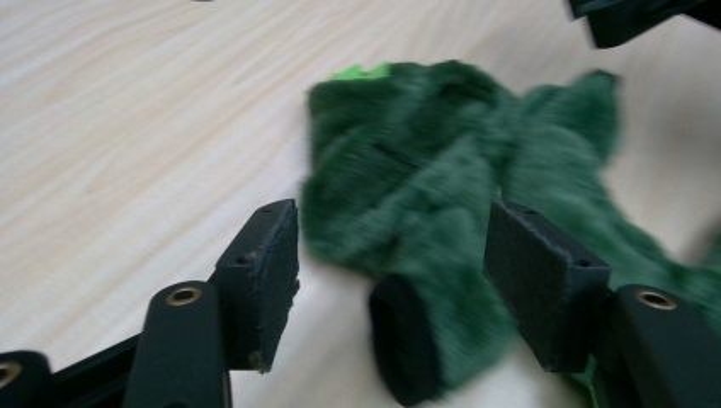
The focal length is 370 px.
**Question:** How distant is the point at (221, 89) from the point at (563, 196) in meters? Use a full sentence.
**Answer:** Measured point to point, the point at (563, 196) and the point at (221, 89) are 0.194 m apart.

**Question:** The point at (179, 124) and the point at (541, 371): which one is nearer to the camera? Use a full sentence.
**Answer:** Looking at the point at (179, 124) and the point at (541, 371), the camera sits closer to the point at (541, 371).

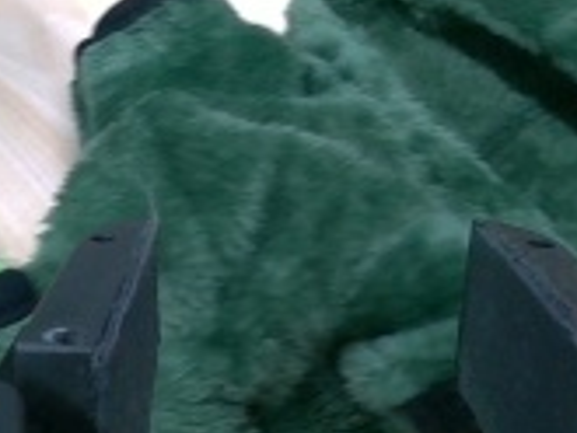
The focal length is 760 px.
**Question:** How distant is the point at (26, 130) from the point at (473, 43) in meters? Use a full sentence.
**Answer:** Measured point to point, the point at (473, 43) and the point at (26, 130) are 0.135 m apart.

**Question:** The point at (494, 249) and the point at (82, 357): which one is nearer to the camera? Use a full sentence.
**Answer:** Looking at the point at (494, 249) and the point at (82, 357), the camera sits closer to the point at (82, 357).

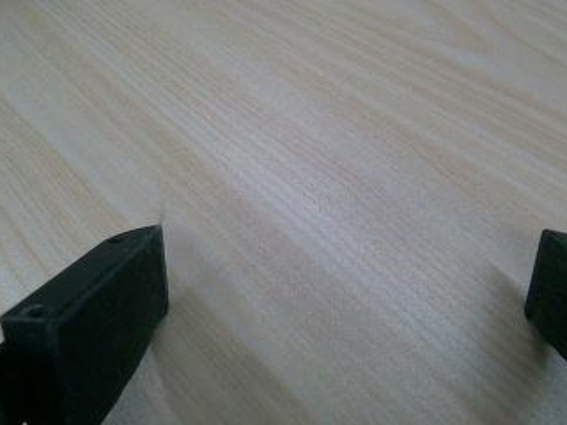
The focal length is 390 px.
**Question:** How distant is the point at (77, 234) from the point at (130, 78) in meters? Use a full sentence.
**Answer:** Measured point to point, the point at (130, 78) and the point at (77, 234) are 0.060 m apart.

**Question:** The point at (85, 190) and the point at (481, 374): which one is nearer to the camera? Use a full sentence.
**Answer:** Looking at the point at (85, 190) and the point at (481, 374), the camera sits closer to the point at (481, 374).

